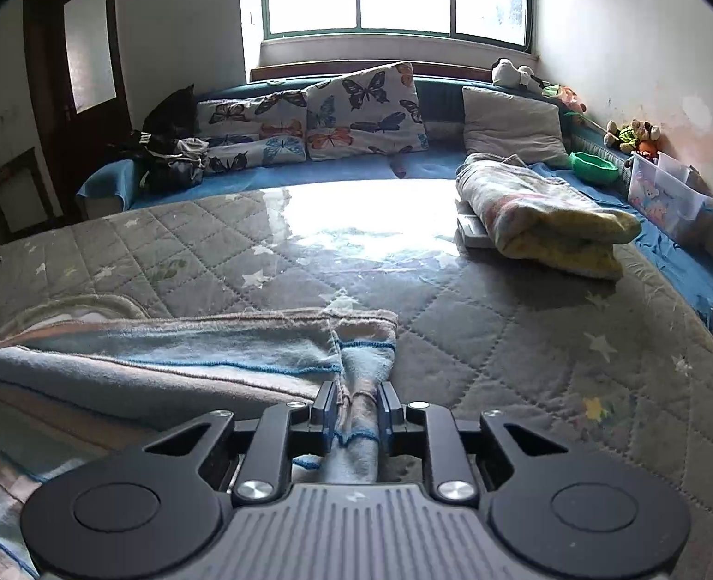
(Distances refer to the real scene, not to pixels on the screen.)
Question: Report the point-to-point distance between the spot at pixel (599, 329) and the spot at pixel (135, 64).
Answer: 2.28 m

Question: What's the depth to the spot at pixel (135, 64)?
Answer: 1.34 m

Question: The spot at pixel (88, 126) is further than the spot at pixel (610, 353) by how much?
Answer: 1.43 m

